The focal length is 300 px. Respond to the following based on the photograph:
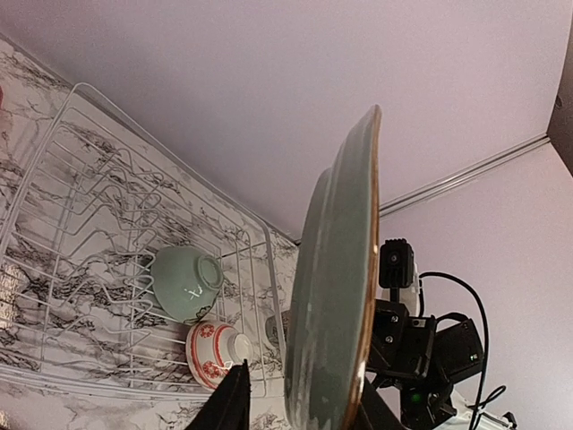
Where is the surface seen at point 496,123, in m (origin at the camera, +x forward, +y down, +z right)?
(0.669, -0.268, 0.559)

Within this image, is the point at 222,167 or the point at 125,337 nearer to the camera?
the point at 125,337

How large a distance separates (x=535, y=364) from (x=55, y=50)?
4.035ft

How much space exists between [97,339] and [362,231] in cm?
35.3

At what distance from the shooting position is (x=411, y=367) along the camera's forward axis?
23.5 centimetres

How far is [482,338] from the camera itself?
65.5 centimetres

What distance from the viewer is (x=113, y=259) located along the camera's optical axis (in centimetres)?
35.4

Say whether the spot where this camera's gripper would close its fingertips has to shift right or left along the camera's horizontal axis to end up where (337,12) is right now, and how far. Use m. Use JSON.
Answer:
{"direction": "right", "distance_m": 0.068}

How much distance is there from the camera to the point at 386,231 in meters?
0.923

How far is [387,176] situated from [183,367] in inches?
26.61

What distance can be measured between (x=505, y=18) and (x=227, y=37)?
0.528 metres

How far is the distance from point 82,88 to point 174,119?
18.1cm

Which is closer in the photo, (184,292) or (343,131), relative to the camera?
(184,292)

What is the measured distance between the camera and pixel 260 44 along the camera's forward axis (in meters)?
0.420

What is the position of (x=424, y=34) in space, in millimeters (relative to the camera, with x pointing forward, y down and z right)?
(435, -333, 237)

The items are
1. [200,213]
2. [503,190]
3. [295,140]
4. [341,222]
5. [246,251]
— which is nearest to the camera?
[341,222]

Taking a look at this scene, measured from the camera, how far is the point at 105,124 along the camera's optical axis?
1.371 feet

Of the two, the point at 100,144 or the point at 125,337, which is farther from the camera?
the point at 100,144

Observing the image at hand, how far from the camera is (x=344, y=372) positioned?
6.4cm

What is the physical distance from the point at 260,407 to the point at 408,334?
36.7cm

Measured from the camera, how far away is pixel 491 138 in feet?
2.367

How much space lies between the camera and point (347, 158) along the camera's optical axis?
0.086 m

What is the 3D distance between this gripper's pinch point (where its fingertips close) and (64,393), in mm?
296

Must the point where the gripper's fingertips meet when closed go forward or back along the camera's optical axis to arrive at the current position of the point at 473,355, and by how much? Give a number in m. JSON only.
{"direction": "forward", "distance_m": 0.180}

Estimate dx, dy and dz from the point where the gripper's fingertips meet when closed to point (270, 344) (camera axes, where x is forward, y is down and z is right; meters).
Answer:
(0.522, 0.213, -0.048)

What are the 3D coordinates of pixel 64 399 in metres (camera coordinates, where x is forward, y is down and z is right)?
(0.213, 0.184, -0.236)

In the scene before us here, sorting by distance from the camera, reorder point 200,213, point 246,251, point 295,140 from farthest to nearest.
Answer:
1. point 246,251
2. point 295,140
3. point 200,213
